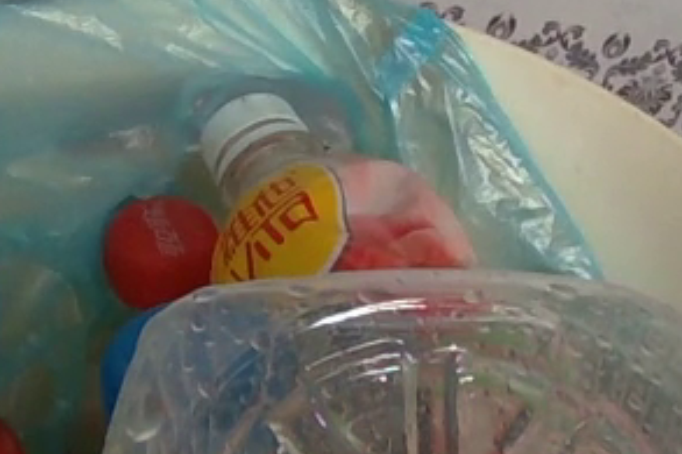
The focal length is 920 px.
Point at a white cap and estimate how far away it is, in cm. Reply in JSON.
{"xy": [250, 119], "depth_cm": 23.2}
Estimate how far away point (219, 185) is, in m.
0.235
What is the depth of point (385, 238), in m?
0.208
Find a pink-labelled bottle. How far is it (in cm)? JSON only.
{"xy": [310, 208], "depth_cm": 21.1}
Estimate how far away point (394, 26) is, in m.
0.251
